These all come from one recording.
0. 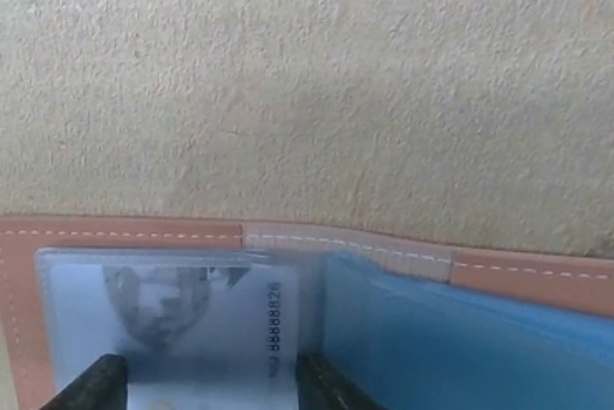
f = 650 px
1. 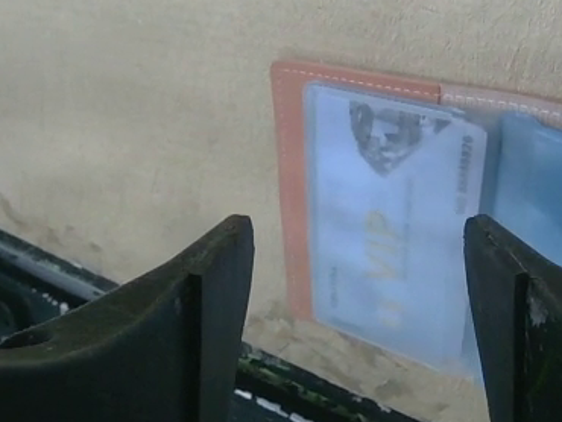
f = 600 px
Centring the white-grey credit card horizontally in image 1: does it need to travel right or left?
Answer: left
